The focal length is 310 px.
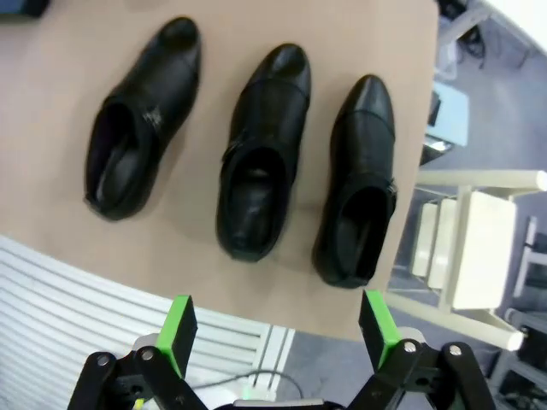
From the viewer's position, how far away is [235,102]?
38.8 cm

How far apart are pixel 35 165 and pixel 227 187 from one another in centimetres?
30.7

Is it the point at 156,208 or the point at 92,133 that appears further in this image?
the point at 156,208

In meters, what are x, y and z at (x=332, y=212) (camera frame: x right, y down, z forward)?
(0.064, 0.002, 0.334)

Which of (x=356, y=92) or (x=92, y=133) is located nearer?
(x=92, y=133)

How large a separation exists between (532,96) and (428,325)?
1.680 m

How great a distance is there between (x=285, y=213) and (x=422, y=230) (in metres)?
1.054

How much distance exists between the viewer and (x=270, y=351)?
0.542 m

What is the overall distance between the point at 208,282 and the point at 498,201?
76.5 centimetres

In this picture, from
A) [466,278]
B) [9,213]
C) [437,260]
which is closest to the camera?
[9,213]

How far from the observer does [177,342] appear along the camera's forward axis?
0.107 metres

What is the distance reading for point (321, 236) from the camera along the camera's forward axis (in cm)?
36.9

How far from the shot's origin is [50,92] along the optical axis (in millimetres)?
355

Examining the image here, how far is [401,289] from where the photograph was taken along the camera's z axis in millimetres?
1370

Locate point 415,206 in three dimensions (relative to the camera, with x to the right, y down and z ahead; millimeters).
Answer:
(670, -21, 1366)

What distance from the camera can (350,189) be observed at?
0.312 metres

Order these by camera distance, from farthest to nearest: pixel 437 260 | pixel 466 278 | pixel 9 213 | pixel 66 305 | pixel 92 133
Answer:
pixel 437 260
pixel 466 278
pixel 66 305
pixel 9 213
pixel 92 133

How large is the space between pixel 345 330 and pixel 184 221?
0.271m

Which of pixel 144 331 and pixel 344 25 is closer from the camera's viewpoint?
pixel 344 25

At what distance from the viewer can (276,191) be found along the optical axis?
334mm

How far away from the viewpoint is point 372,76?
38.0 cm

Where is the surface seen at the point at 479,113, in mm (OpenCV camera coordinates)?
(1148, -545, 1415)

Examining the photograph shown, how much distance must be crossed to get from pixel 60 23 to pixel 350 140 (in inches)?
19.20
